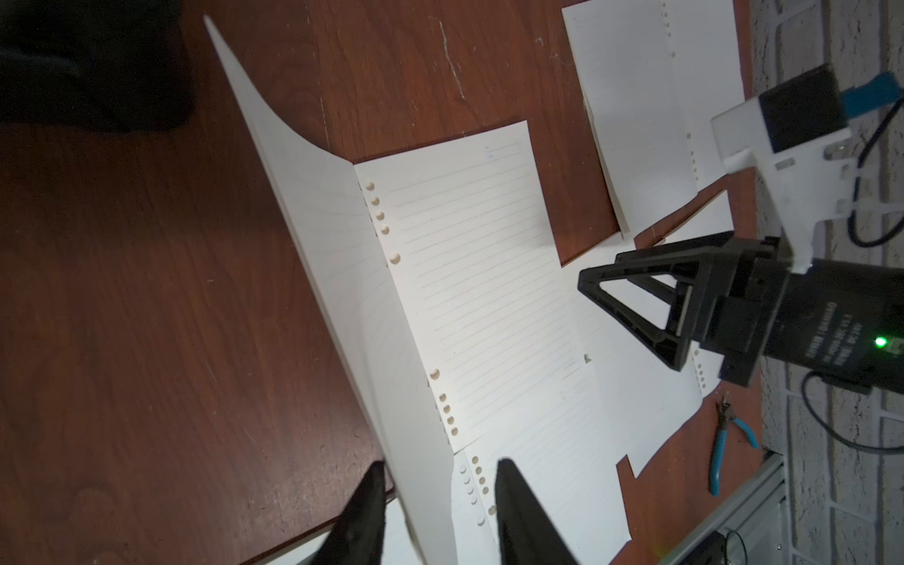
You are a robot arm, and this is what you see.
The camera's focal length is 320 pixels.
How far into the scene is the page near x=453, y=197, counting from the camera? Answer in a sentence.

The page near x=453, y=197 appears at a camera distance of 9.5in.

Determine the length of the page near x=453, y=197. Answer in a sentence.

The object referred to as the page near x=453, y=197 is roughly 8.8in long.

